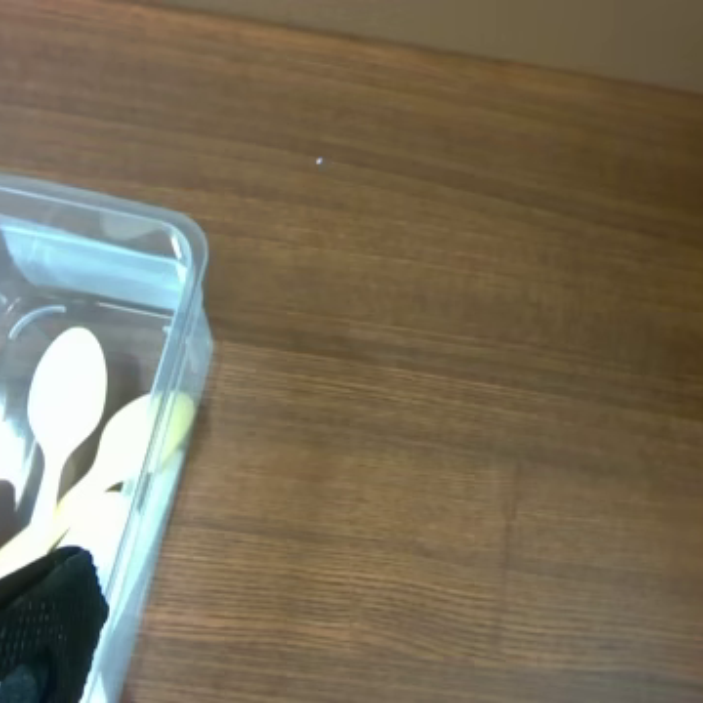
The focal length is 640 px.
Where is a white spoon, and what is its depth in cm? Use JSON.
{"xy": [71, 373], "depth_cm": 31.5}
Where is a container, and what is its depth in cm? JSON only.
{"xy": [18, 256], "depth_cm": 31.1}
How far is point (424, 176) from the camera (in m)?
0.411
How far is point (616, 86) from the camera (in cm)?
46.0
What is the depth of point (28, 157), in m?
0.378
